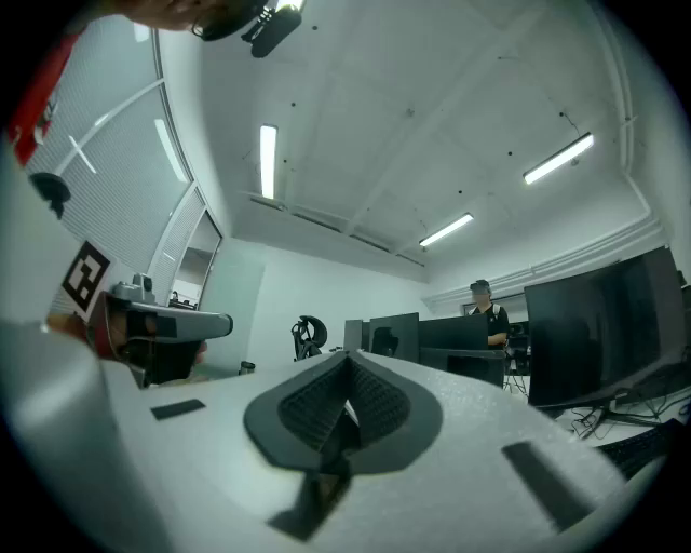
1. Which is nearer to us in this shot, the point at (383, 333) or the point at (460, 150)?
the point at (383, 333)
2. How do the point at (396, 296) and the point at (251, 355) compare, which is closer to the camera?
the point at (251, 355)
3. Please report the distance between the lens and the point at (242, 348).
roughly 234cm
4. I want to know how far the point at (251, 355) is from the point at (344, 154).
roughly 366cm
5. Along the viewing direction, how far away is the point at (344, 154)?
roughly 223cm
